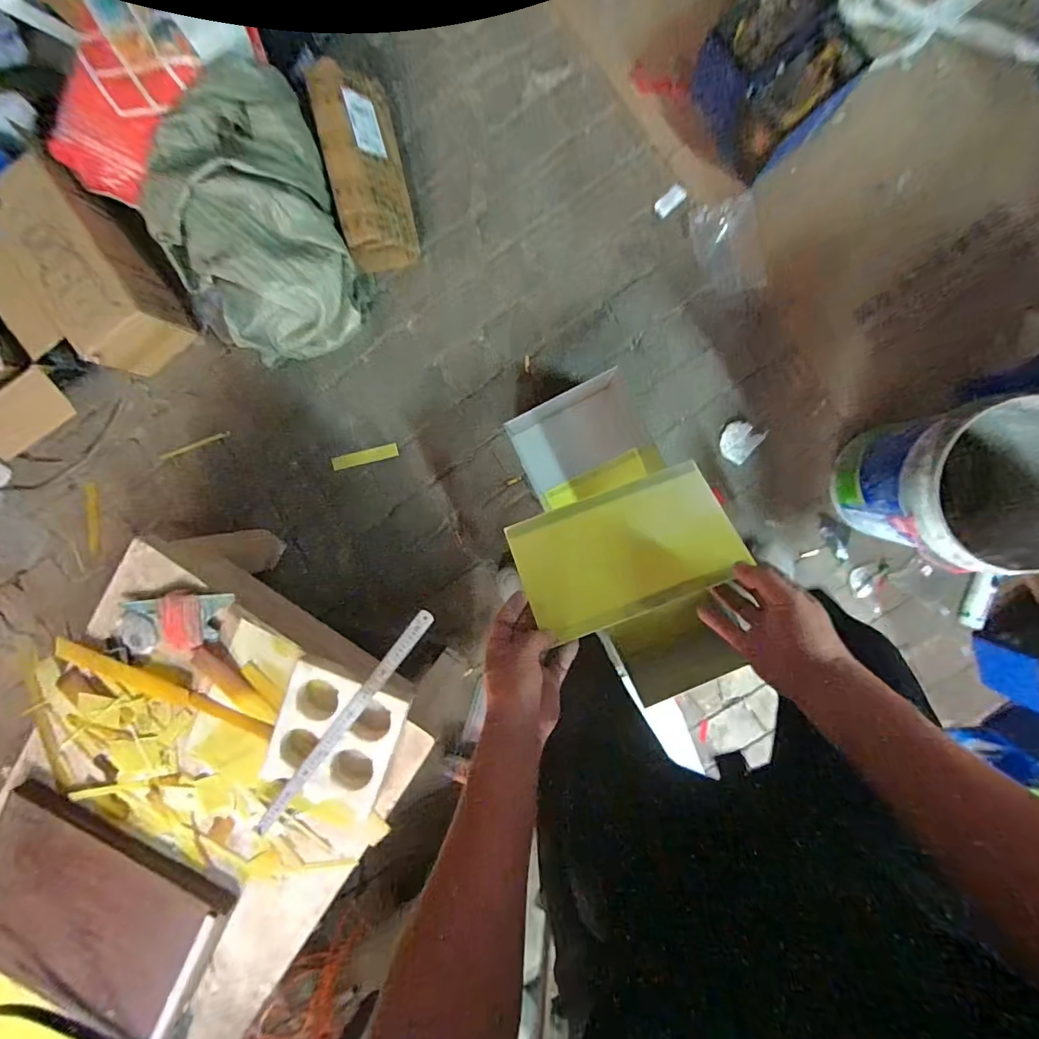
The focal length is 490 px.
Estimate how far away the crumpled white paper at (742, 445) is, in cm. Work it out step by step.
Edges: (751, 423), (727, 461)
True size: about 11.0 cm
Size in pixels = sqrt((751 - 727)^2 + (461 - 423)^2) = 45 px
Distance from the camera = focal length * true size / size in pixels = 490 * 11.0 / 45 = 119.8 cm
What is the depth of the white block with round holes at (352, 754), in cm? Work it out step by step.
Edges: (352, 678), (311, 803)
True size: about 24.7 cm
Size in pixels = sqrt((352 - 311)^2 + (803 - 678)^2) = 132 px
Distance from the camera = focal length * true size / size in pixels = 490 * 24.7 / 132 = 91.7 cm
